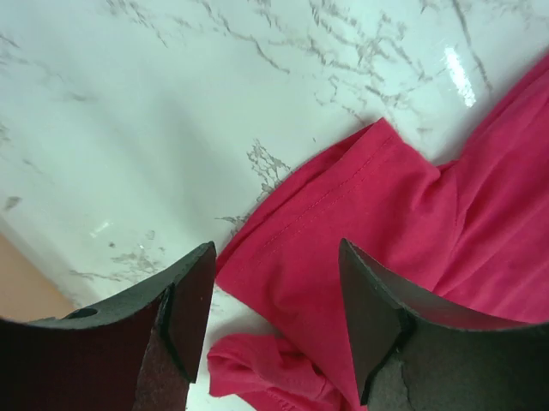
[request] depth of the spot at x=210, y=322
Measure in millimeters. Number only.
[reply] 235
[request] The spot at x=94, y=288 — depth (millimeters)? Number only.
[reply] 220
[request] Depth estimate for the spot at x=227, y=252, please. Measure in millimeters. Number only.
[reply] 221
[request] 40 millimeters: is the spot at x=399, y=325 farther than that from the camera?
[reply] Yes
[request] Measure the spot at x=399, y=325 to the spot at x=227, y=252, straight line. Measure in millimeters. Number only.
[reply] 159
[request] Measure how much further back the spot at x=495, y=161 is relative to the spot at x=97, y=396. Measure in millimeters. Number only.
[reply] 150
